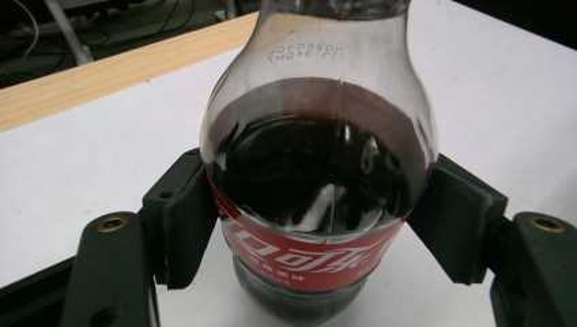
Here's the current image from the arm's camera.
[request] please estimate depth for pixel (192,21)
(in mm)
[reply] 1451 millimeters.
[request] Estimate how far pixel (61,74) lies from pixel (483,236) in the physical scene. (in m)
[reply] 0.374 meters.
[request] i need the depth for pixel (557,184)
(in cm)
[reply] 20.4 centimeters.
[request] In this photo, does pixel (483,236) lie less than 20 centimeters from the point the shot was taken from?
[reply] Yes.
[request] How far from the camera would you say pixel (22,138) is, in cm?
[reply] 21.6 centimeters.
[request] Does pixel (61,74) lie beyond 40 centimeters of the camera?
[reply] No.
